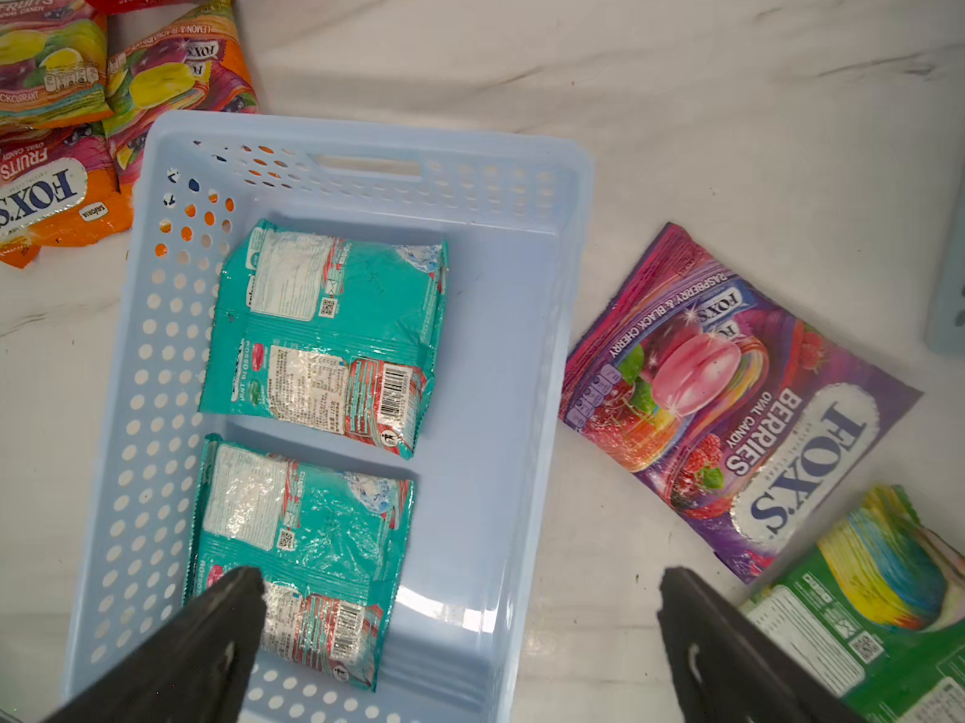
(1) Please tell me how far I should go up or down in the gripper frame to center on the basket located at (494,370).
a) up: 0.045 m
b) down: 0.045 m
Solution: b
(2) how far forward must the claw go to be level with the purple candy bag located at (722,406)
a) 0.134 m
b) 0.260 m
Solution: a
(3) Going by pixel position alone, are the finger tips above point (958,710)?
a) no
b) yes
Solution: b
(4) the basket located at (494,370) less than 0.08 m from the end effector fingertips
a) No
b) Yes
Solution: a
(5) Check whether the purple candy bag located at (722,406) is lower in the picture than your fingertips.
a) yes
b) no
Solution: b
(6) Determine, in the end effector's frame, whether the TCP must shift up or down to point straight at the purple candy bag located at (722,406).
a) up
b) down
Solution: b
